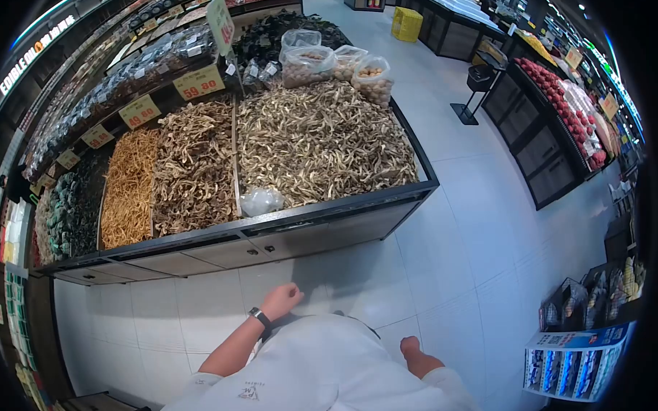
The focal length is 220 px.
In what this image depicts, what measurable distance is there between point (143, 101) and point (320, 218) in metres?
0.99

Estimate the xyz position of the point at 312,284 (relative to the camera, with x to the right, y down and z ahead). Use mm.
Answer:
(-106, 543, 1454)

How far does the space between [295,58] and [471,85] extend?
7.102 ft

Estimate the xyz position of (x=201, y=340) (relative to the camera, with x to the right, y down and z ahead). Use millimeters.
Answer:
(-961, 1034, 1261)

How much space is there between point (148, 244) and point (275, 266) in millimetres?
936

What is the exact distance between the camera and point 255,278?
4.841 feet

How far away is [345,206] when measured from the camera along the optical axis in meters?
0.86

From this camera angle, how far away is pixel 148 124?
2.614 ft

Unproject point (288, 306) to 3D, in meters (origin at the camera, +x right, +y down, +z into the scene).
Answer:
(-0.100, 0.255, 0.512)

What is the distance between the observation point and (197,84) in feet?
2.42

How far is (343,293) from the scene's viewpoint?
1445mm

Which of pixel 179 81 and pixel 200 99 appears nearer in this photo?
pixel 179 81

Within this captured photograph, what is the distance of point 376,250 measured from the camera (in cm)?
162.5

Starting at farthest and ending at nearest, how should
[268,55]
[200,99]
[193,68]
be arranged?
1. [268,55]
2. [200,99]
3. [193,68]

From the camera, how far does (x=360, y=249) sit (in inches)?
64.16

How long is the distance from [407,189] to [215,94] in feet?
3.37

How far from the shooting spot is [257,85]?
3.125 feet

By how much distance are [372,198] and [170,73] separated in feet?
3.37

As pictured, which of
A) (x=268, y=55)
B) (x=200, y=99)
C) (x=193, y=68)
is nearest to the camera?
(x=193, y=68)

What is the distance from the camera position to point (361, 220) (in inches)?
40.17

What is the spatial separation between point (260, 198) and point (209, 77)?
0.60 metres
